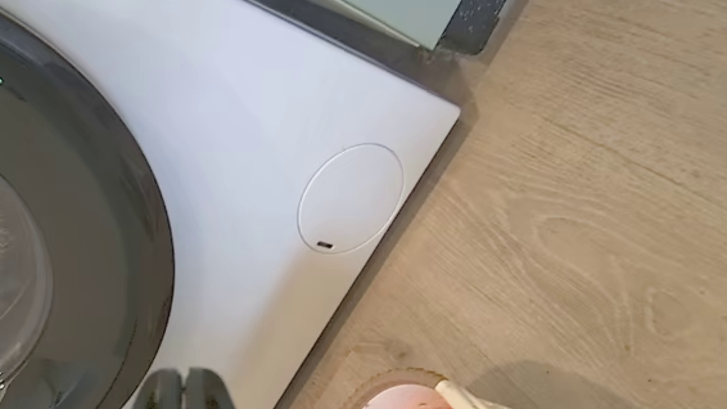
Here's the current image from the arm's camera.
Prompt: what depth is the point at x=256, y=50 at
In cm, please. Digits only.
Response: 50.7

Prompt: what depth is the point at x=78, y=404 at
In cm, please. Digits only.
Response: 53.1

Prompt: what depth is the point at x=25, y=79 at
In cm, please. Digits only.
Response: 38.2

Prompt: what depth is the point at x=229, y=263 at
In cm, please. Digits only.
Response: 58.3

